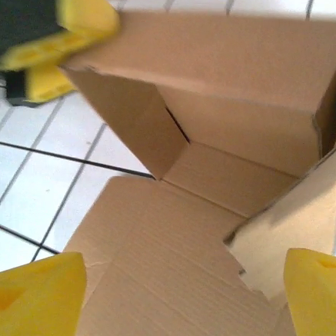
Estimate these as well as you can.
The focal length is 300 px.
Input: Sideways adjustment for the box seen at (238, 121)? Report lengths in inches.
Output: Maybe 1.7 in to the right.
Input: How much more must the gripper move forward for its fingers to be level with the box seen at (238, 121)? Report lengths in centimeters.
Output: 13.8 cm or so.
